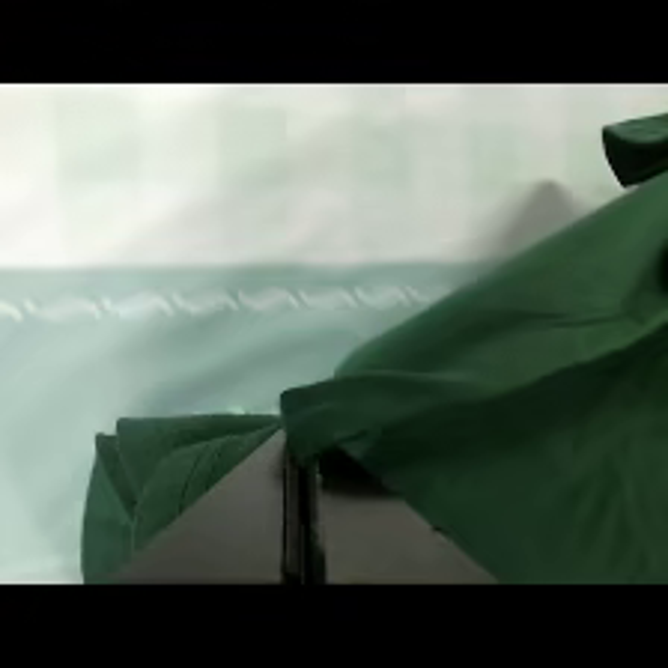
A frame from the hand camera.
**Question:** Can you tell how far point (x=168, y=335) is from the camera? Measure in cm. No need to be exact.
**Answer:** 35 centimeters

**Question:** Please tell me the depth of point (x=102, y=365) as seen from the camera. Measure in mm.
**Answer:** 339 millimeters

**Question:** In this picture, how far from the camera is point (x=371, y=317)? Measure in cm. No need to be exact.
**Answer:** 40 centimeters

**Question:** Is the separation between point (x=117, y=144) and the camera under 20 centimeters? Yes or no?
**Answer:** No

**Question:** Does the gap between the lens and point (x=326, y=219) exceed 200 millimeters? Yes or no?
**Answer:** Yes

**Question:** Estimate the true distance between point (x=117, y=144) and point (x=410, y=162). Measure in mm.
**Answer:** 163 millimeters

